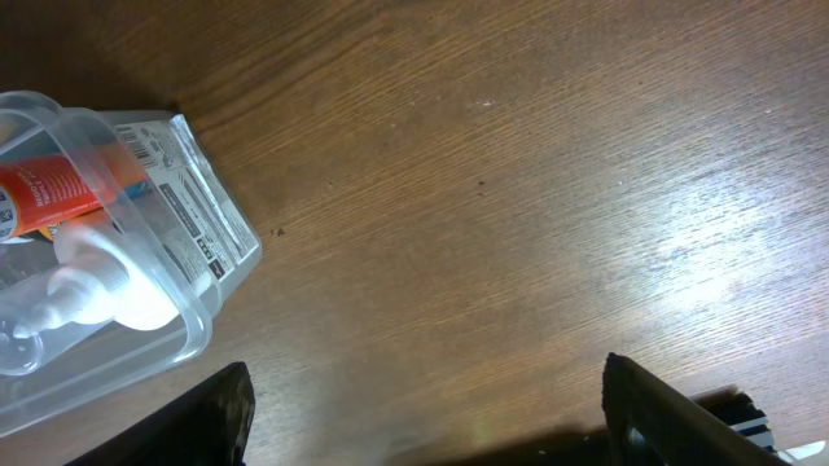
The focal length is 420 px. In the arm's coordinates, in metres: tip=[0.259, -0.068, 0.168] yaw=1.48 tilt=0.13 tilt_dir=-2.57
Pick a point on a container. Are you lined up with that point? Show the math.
Container: pixel (139, 271)
Spot straight below the gripper: (434, 196)
Gap right in the image ≈ -0.126 m
Gap up in the image ≈ -0.013 m
Image right, in the arm's axes = (cos(yaw), sin(yaw)) = (cos(1.48), sin(1.48)) = (0.091, 0.996)
Image up, in the arm's axes = (-sin(yaw), cos(yaw)) = (-0.996, 0.091)
Move = gap right · image right + gap up · image up = -0.126 · (0.091, 0.996) + (-0.013) · (-0.996, 0.091) = (0.001, -0.127) m
Target = tip + move = (0.259, -0.068) + (0.001, -0.127) = (0.260, -0.195) m
Distance to move = √(0.001² + (-0.127)²) = 0.127 m
Lined up (within 0.02 m)? 0.127 ≥ 0.02, so no
